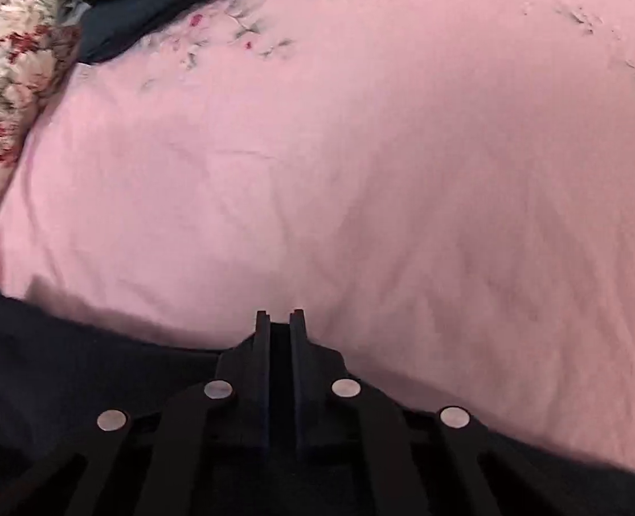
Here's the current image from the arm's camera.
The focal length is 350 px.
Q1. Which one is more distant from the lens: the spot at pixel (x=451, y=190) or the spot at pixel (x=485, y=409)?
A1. the spot at pixel (x=451, y=190)

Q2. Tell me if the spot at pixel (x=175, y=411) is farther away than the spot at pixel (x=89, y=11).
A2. no

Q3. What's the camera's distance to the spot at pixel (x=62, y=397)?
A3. 132 mm

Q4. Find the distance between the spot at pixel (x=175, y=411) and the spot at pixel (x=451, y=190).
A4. 139 mm

